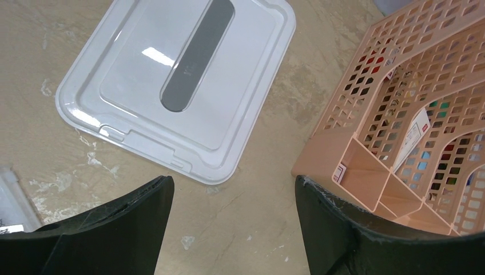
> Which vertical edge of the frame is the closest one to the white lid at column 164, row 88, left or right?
Left
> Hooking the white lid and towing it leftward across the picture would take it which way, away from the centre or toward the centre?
Away from the centre
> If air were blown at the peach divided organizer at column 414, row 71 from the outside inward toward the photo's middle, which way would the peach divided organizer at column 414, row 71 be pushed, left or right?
Left
